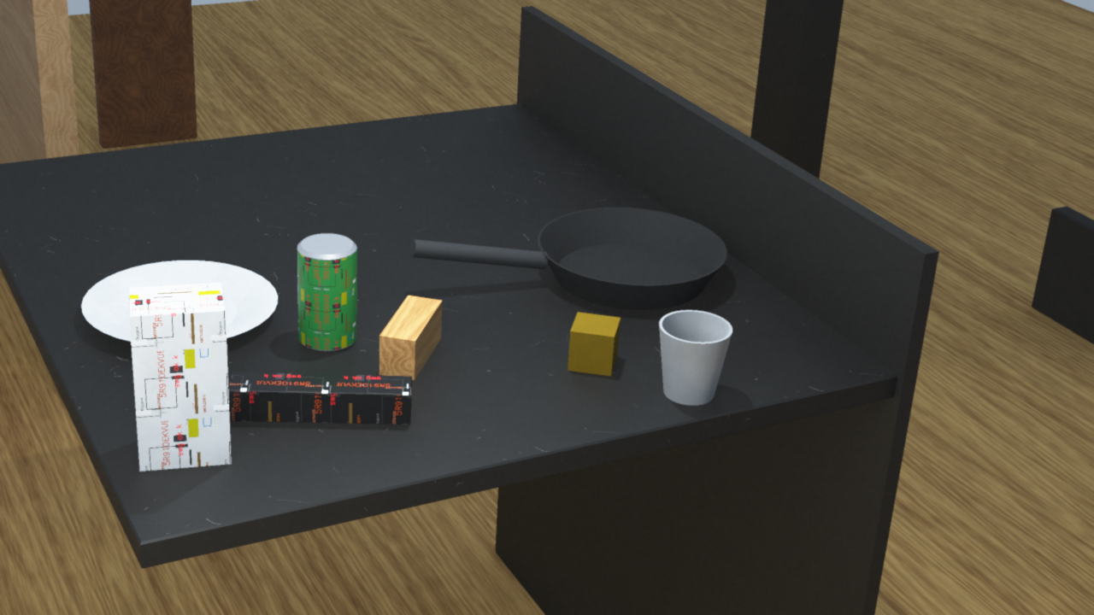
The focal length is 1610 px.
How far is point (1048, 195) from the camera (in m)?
4.850
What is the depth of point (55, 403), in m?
3.441
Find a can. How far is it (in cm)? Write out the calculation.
Pixel: (326, 292)
Edges: (326, 233), (326, 352)
Apparent size = 352 - 233 = 119 px
True size ≈ 13.4 cm
Distance from the camera = focal length × true size / apparent size = 1610 × 13.4 / 119 = 181.3 cm
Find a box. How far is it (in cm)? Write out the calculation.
Pixel: (180, 376)
Edges: (175, 286), (185, 467)
Apparent size = √((185 - 175)² + (467 - 286)²) = 181 px
True size ≈ 18.3 cm
Distance from the camera = focal length × true size / apparent size = 1610 × 18.3 / 181 = 162.8 cm
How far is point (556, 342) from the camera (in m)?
1.887
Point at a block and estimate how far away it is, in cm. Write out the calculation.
Pixel: (594, 343)
Edges: (590, 372), (597, 314)
Apparent size = √((597 - 590)² + (372 - 314)²) = 58 px
True size ≈ 6.6 cm
Distance from the camera = focal length × true size / apparent size = 1610 × 6.6 / 58 = 183.2 cm
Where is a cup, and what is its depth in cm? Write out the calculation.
Pixel: (692, 354)
Edges: (695, 311), (695, 404)
Apparent size = 404 - 311 = 93 px
True size ≈ 10.6 cm
Distance from the camera = focal length × true size / apparent size = 1610 × 10.6 / 93 = 183.5 cm
